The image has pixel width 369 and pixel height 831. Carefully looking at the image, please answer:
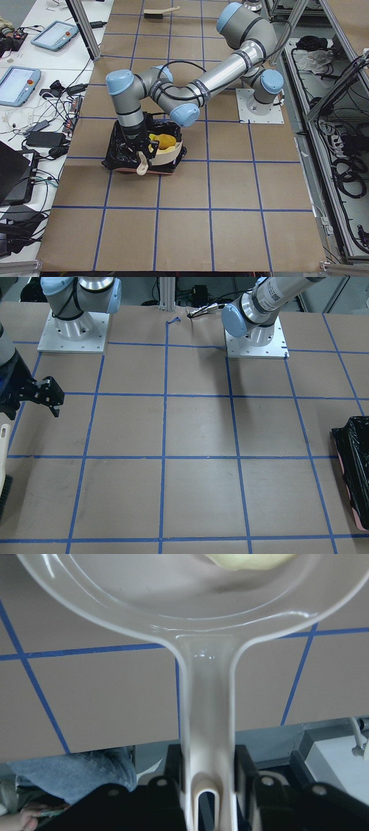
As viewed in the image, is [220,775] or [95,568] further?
[95,568]

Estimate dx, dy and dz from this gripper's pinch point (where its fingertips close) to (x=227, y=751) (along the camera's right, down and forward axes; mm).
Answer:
(9, -6, -14)

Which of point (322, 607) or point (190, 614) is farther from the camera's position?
point (190, 614)

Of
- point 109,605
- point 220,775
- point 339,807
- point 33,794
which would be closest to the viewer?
point 339,807

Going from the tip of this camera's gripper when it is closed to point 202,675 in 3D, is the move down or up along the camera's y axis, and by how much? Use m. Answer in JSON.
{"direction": "up", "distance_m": 0.048}

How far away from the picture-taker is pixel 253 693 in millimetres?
544

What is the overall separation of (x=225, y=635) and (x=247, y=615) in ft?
0.150

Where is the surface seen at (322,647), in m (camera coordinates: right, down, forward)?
(0.249, -0.083, 0.500)

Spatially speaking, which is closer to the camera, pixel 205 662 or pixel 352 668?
pixel 205 662

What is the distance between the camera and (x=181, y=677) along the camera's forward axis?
0.152 meters

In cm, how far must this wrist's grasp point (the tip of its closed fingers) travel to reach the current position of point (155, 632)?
8.1

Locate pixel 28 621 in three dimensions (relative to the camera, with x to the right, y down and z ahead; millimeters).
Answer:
(-222, -98, 372)

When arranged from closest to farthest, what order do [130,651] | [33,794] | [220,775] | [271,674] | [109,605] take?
[220,775], [109,605], [130,651], [271,674], [33,794]

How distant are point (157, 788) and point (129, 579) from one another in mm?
145

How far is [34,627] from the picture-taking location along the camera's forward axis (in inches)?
14.90

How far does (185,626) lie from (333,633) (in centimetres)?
40.8

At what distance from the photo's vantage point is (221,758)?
14.6cm

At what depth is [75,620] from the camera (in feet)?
1.254

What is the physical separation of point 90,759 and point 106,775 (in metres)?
0.069

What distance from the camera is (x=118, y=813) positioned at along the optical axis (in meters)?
0.098

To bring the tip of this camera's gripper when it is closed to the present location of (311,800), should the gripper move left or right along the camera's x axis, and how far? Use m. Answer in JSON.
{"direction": "right", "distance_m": 0.034}

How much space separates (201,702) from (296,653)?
40.5 cm

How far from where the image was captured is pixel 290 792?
4.11 inches

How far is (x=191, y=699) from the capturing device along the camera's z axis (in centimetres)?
14.9

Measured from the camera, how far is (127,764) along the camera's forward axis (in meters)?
0.809

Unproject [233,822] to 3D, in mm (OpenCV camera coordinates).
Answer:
(23, 67, 139)

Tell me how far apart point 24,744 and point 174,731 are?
292 millimetres
